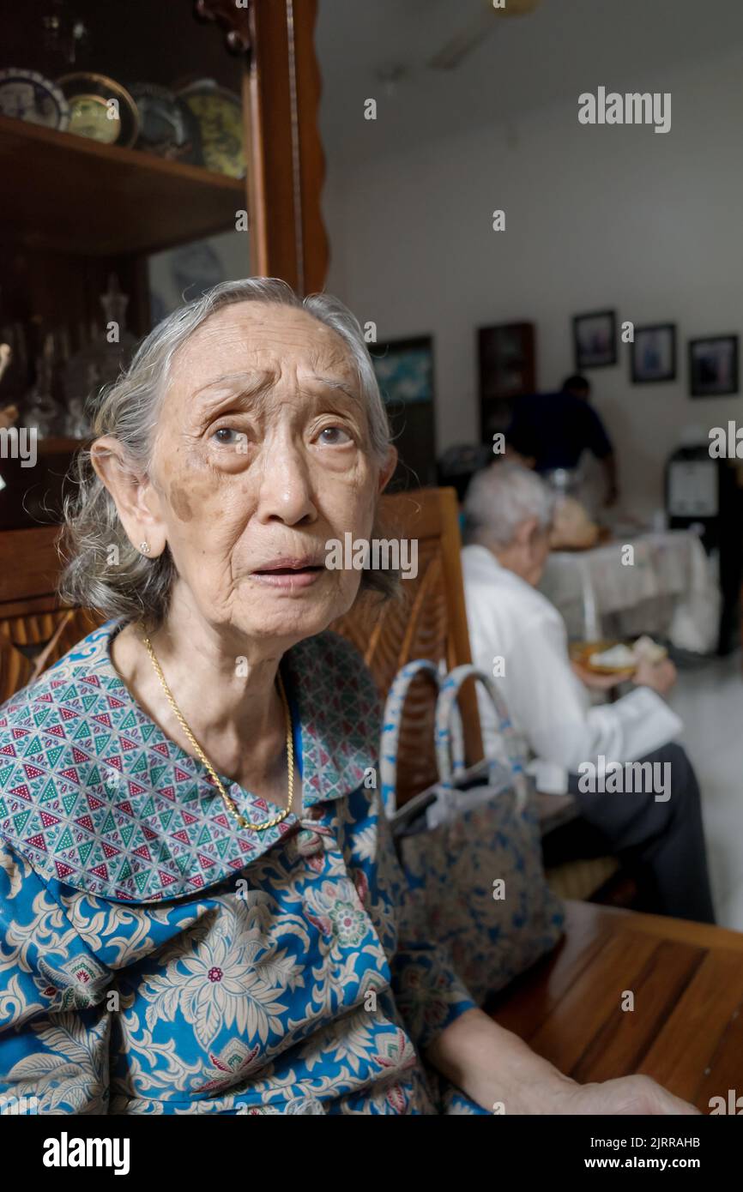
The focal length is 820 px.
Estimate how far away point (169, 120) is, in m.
1.17
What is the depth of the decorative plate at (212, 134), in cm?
121.7
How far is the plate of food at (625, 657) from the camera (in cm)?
225.0
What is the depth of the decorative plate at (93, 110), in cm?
109.6
